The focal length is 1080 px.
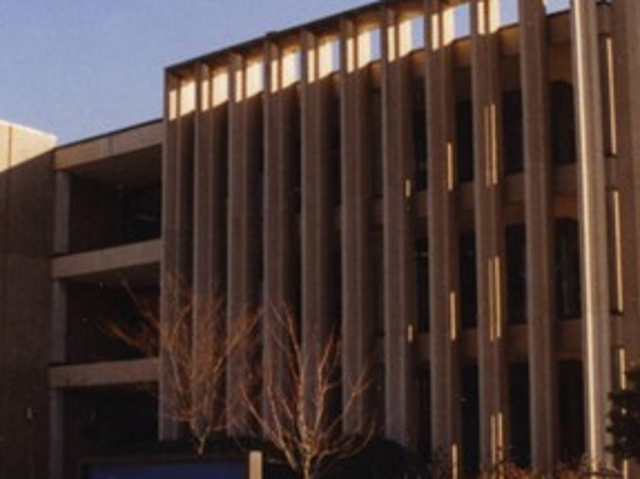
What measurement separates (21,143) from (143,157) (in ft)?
15.9

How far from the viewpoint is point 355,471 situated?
22.6 metres

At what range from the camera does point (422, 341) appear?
87.2ft

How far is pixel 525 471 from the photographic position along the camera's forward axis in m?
22.9

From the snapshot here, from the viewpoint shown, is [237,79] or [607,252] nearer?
[607,252]

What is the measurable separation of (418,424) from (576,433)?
3.86 m

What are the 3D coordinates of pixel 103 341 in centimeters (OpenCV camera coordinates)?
(-794, 382, 3998)

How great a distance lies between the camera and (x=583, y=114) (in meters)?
24.4

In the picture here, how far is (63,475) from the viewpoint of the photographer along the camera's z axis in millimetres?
37481

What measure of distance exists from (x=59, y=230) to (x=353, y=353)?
650 inches

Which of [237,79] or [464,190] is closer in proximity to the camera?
[464,190]

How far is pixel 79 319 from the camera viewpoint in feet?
130

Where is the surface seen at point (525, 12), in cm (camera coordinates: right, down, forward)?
(481, -526, 2552)

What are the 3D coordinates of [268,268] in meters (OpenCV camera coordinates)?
(-1.36, 0.81, 29.23)

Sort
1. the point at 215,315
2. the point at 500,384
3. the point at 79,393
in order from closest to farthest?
the point at 500,384, the point at 215,315, the point at 79,393

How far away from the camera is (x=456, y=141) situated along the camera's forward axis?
90.5 ft

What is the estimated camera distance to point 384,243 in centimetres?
2693

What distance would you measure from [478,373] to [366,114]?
799 centimetres

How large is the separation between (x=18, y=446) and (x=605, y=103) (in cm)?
2270

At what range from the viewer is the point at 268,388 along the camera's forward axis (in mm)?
24519

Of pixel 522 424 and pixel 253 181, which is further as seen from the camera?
pixel 253 181

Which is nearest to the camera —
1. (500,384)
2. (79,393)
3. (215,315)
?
(500,384)

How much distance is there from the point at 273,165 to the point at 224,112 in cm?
363
